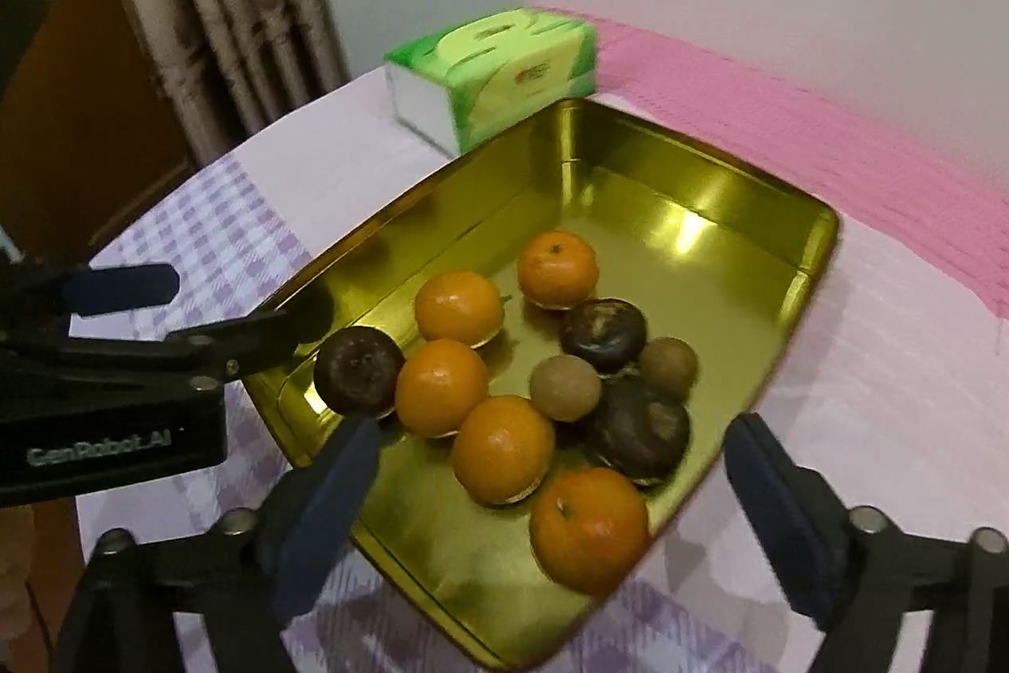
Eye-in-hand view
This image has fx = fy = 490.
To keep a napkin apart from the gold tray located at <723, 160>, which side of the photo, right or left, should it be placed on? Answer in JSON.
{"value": "left"}
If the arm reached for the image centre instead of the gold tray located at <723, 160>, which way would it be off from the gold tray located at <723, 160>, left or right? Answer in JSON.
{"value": "left"}
